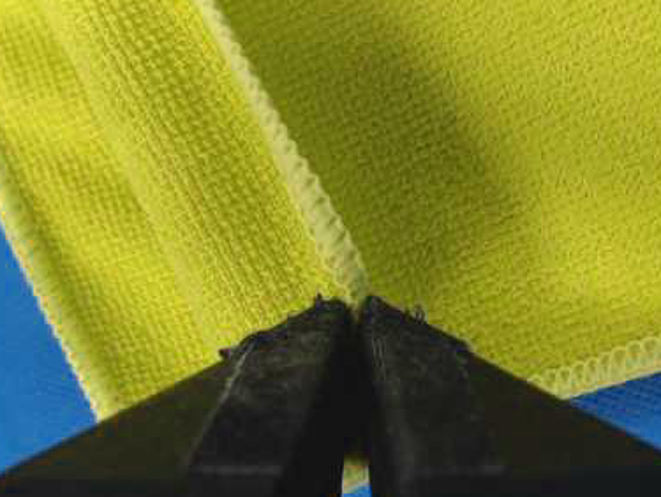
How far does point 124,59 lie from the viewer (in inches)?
6.47

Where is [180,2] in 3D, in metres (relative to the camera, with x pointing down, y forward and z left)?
(-0.035, 0.166, 0.021)

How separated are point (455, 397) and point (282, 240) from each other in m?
0.058

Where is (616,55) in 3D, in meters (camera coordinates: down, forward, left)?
(-0.029, 0.173, -0.043)

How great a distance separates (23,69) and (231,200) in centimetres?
4.5

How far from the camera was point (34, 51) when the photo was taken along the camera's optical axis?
0.182m

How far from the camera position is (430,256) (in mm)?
176

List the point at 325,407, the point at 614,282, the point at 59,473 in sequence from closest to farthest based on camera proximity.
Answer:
the point at 59,473, the point at 325,407, the point at 614,282

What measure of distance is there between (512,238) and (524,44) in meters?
0.030

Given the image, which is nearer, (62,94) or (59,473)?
(59,473)

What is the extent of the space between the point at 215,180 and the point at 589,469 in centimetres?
8.6

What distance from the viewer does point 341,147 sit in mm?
179

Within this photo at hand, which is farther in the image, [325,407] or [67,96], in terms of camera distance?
[67,96]

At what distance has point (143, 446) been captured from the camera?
0.092m

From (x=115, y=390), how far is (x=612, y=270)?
3.07 inches

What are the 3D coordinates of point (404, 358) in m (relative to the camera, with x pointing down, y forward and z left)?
(0.012, 0.121, -0.008)

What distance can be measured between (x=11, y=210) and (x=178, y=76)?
3.7 centimetres

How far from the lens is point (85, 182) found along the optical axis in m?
0.179

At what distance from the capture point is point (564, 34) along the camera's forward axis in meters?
0.174

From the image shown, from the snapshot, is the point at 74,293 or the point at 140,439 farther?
the point at 74,293

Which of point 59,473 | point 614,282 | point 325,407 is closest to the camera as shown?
point 59,473

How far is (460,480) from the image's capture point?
3.40 inches

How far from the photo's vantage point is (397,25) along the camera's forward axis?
17.9 centimetres
